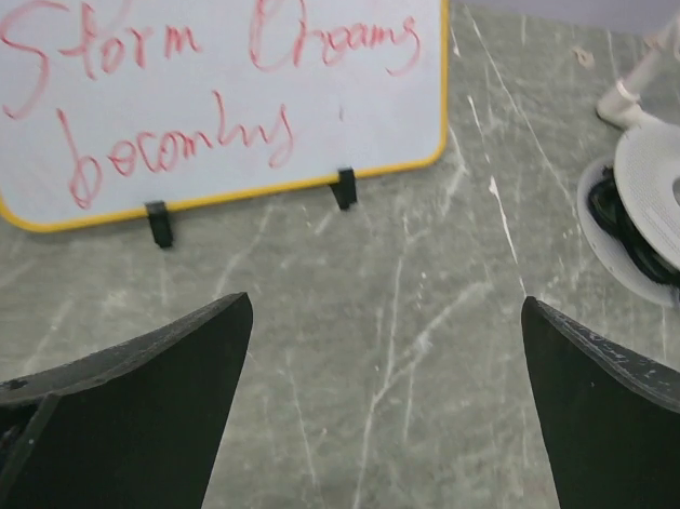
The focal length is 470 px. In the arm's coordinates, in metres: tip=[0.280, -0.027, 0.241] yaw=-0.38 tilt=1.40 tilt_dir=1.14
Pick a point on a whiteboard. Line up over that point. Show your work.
Whiteboard: pixel (188, 98)
Spot straight below the gripper: (303, 420)
Gap right in the picture ~ -0.115 m
Gap up in the picture ~ 0.199 m
Picture right, in the arm's axes = (cos(yaw), sin(yaw)) = (cos(-0.38), sin(-0.38)) = (0.929, -0.371)
Picture up, in the arm's axes = (-sin(yaw), cos(yaw)) = (0.371, 0.929)
Move = gap right * picture right + gap up * picture up = -0.115 * (0.929, -0.371) + 0.199 * (0.371, 0.929) = (-0.033, 0.228) m
Goal = tip + move = (0.280, -0.027) + (-0.033, 0.228) = (0.247, 0.201) m
Length of the move = sqrt((-0.033)**2 + 0.228**2) = 0.230 m
Lined up before moving (within 0.02 m)? 0.230 >= 0.02, so no
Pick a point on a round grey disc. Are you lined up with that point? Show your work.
Round grey disc: pixel (608, 249)
Spot straight below the gripper: (303, 420)
Gap right in the picture ~ 0.303 m
Gap up in the picture ~ 0.193 m
Picture right, in the arm's axes = (cos(yaw), sin(yaw)) = (cos(-0.38), sin(-0.38)) = (0.929, -0.371)
Picture up, in the arm's axes = (-sin(yaw), cos(yaw)) = (0.371, 0.929)
Move = gap right * picture right + gap up * picture up = 0.303 * (0.929, -0.371) + 0.193 * (0.371, 0.929) = (0.353, 0.067) m
Goal = tip + move = (0.280, -0.027) + (0.353, 0.067) = (0.633, 0.040) m
Length of the move = sqrt(0.353**2 + 0.067**2) = 0.359 m
Lined up (within 0.02 m)? 0.359 >= 0.02, so no
